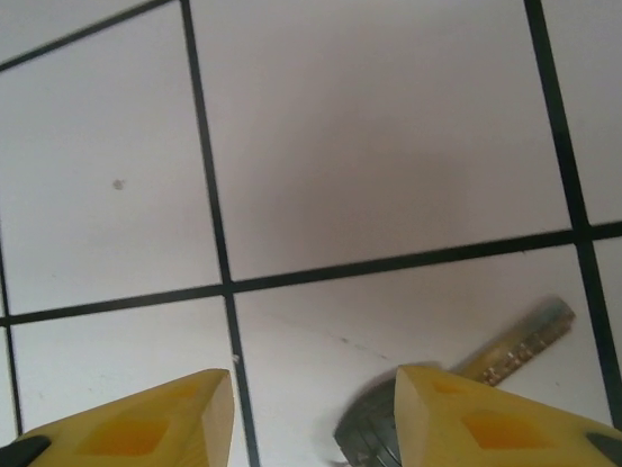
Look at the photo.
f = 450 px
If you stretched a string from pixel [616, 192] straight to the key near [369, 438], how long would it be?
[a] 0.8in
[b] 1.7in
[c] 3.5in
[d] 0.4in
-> [c]
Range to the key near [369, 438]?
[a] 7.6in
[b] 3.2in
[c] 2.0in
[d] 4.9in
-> [d]
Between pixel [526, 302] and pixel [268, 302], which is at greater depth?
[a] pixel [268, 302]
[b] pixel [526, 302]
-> [a]
